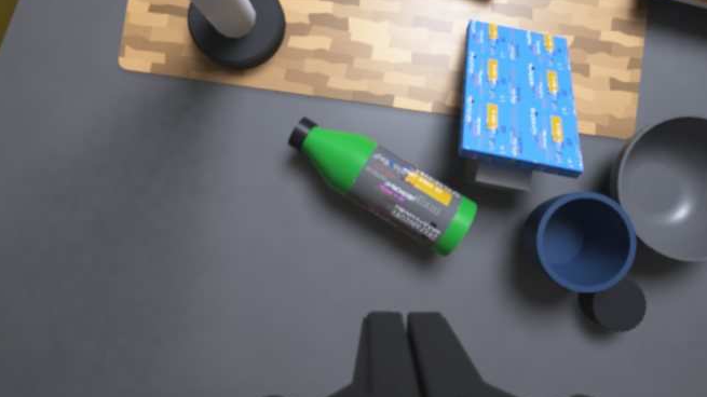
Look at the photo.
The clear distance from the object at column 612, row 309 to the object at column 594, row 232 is 13 mm.
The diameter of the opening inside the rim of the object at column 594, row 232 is 74 mm.
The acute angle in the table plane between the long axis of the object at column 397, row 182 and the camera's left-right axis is 32°.
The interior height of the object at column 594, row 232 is 57 mm.
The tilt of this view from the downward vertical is 1°.
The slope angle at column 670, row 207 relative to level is 4°.
